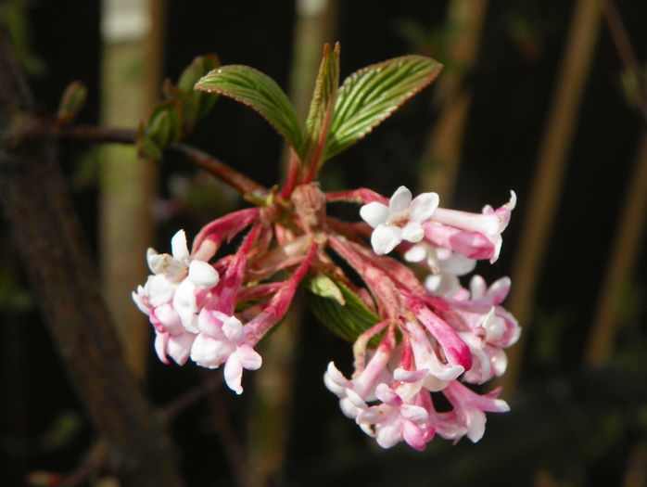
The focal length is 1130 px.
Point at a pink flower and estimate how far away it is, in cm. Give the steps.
Location: (224, 347)
Endpoints: (200, 312), (242, 391)
Size in pixels = √((242 − 200)² + (391 − 312)²) = 89 px
True size ≈ 1.4 cm
Distance = focal length × true size ÷ size in pixels = 1130 × 1.4 ÷ 89 = 17.8 cm
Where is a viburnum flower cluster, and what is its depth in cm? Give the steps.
Location: (322, 255)
Endpoints: (169, 91), (502, 411)
Size in pixels = √((502 − 169)² + (411 − 91)²) = 462 px
True size ≈ 7.6 cm
Distance = focal length × true size ÷ size in pixels = 1130 × 7.6 ÷ 462 = 18.6 cm
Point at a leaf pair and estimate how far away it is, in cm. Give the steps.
Location: (327, 101)
Endpoints: (196, 88), (437, 75)
Size in pixels = √((437 − 196)² + (88 − 75)²) = 241 px
True size ≈ 4.1 cm
Distance = focal length × true size ÷ size in pixels = 1130 × 4.1 ÷ 241 = 19.2 cm
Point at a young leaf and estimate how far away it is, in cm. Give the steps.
Location: (322, 104)
Endpoints: (311, 163), (335, 44)
Size in pixels = √((335 − 311)² + (163 − 44)²) = 121 px
True size ≈ 2.0 cm
Distance = focal length × true size ÷ size in pixels = 1130 × 2.0 ÷ 121 = 18.7 cm
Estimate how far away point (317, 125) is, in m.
0.19
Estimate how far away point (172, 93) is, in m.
0.21
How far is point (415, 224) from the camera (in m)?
0.18
